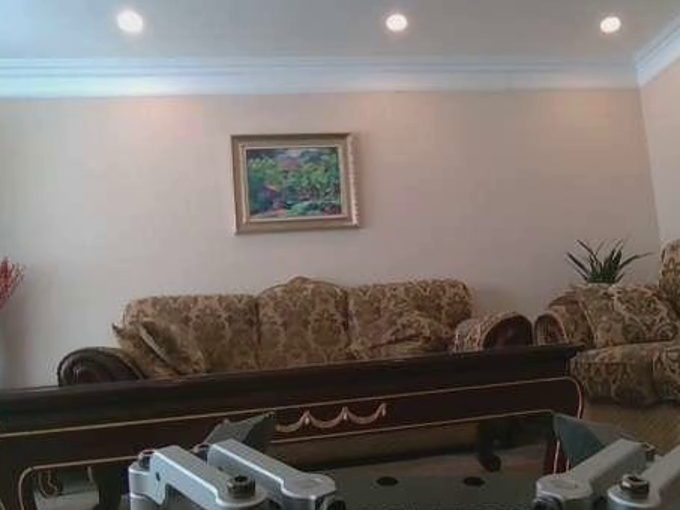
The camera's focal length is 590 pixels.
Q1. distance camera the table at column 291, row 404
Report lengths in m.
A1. 1.56

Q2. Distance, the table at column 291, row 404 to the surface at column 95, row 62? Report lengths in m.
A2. 2.97

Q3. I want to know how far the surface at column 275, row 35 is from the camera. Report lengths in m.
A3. 3.56

